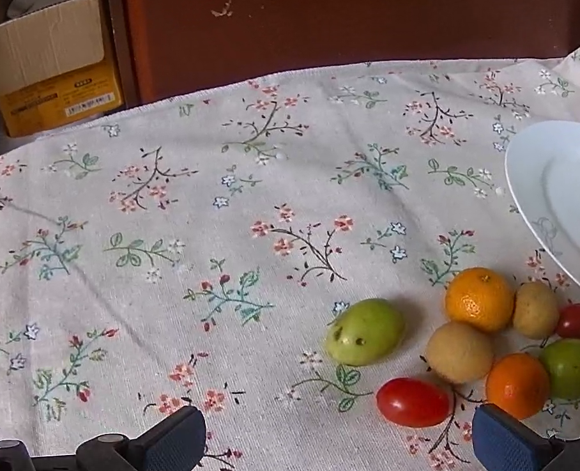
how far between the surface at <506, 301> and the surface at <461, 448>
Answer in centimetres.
7.3 centimetres
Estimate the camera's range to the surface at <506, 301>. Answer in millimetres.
208 millimetres
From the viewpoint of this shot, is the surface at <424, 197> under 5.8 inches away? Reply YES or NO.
NO
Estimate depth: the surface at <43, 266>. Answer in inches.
9.5 inches
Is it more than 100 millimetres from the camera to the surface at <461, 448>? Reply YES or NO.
YES
